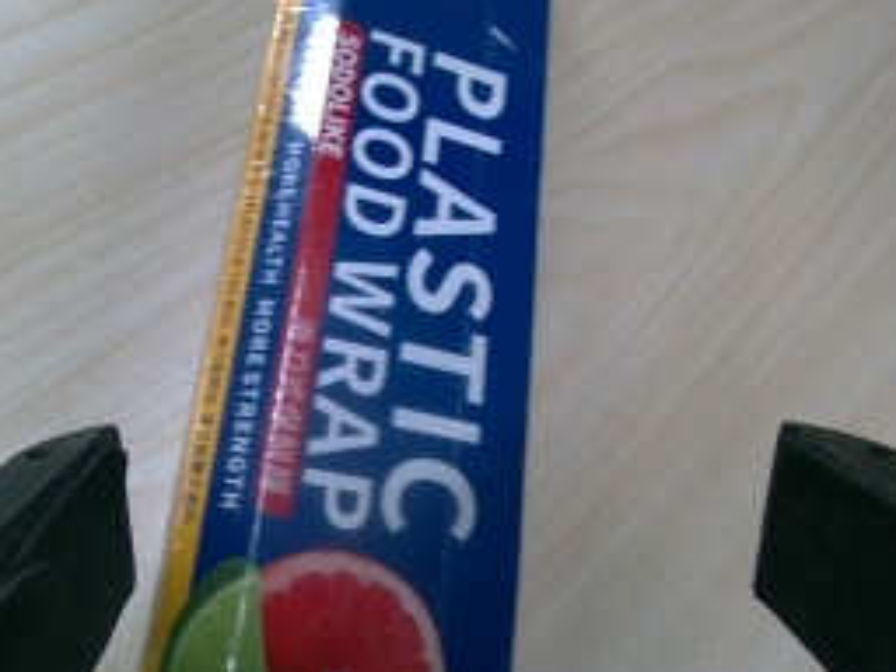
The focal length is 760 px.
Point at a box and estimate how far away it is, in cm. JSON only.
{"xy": [383, 344], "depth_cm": 11.1}
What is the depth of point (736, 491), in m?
0.179
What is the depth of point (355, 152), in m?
0.120
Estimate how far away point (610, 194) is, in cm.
19.7
